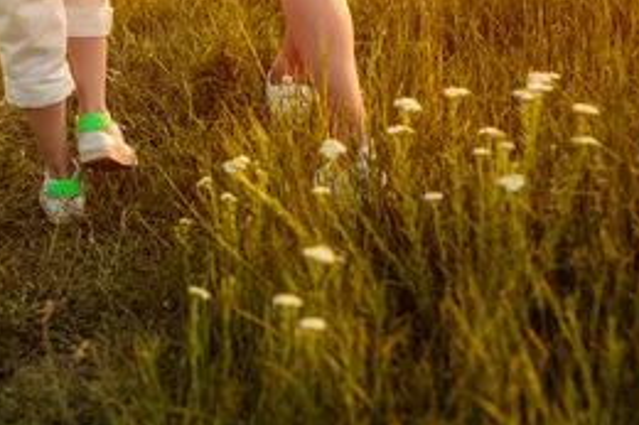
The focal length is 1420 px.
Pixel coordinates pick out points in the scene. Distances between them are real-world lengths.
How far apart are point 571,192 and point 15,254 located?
1646mm

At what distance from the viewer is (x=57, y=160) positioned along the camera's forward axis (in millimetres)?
4103

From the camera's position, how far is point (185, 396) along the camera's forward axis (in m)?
2.90

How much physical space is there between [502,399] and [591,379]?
0.15 metres

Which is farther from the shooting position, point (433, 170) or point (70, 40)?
point (70, 40)

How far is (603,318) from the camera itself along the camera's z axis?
114 inches

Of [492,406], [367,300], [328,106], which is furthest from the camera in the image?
[328,106]

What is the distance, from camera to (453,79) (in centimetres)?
416

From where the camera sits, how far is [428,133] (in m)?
3.67

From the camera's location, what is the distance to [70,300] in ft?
12.0

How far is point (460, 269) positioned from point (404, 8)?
7.13 ft

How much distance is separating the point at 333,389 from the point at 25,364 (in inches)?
42.1

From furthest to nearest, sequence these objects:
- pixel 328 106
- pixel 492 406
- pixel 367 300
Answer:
pixel 328 106, pixel 367 300, pixel 492 406

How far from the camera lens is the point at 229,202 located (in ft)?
10.4

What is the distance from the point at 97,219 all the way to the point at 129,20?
165cm

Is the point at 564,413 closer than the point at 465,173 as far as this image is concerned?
Yes

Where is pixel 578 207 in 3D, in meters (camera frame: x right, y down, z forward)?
(0.57, -0.01, 3.19)

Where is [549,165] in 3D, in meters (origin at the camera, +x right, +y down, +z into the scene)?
(0.54, -0.11, 3.44)

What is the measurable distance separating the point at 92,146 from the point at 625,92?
1.48 m

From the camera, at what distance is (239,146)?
371cm

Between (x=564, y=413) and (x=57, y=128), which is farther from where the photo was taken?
(x=57, y=128)

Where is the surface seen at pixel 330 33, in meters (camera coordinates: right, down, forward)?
(0.03, -0.50, 3.93)

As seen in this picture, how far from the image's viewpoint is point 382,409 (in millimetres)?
2669
